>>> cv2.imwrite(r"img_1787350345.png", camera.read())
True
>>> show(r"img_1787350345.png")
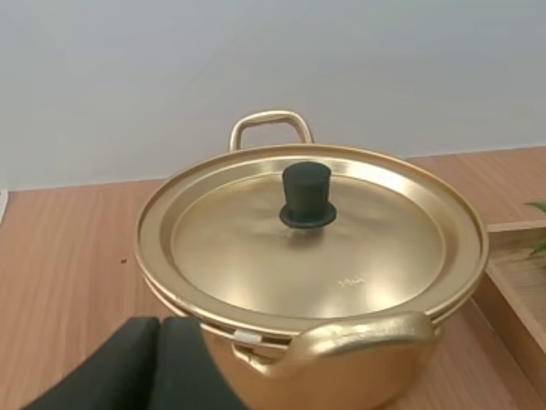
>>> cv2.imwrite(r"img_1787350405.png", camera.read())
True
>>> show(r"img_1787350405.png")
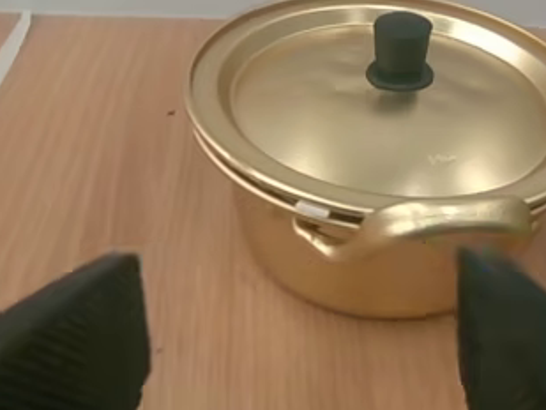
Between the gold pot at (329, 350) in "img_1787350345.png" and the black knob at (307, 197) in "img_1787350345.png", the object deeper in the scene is the black knob.
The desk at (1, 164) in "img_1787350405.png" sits 361 millimeters from the camera.
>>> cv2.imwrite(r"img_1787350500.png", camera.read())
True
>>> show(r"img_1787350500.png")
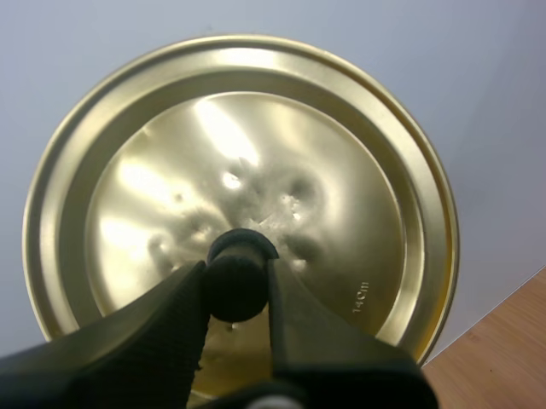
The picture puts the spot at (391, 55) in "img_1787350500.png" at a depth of 285 millimeters.
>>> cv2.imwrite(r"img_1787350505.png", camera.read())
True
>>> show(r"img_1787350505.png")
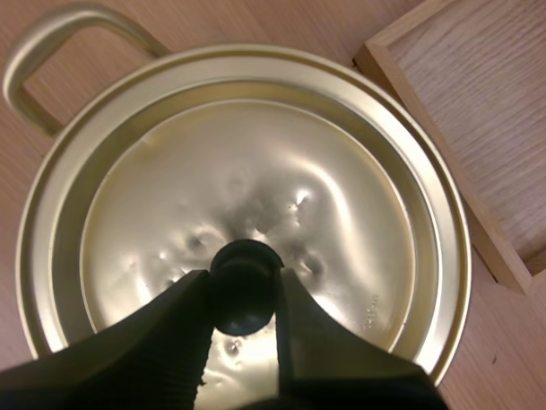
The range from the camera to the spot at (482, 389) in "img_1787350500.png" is 441 millimeters.
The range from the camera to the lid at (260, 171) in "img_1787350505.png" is 146 millimeters.
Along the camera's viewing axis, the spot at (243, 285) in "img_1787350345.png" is 255 millimeters out.
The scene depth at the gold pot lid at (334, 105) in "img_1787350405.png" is 268 millimeters.
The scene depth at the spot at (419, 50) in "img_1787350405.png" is 261 millimeters.
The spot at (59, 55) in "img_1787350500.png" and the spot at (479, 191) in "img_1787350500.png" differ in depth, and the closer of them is the spot at (59, 55) in "img_1787350500.png".
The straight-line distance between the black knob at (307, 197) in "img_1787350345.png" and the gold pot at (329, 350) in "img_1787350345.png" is 95 millimeters.
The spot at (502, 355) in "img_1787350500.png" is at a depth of 455 millimeters.
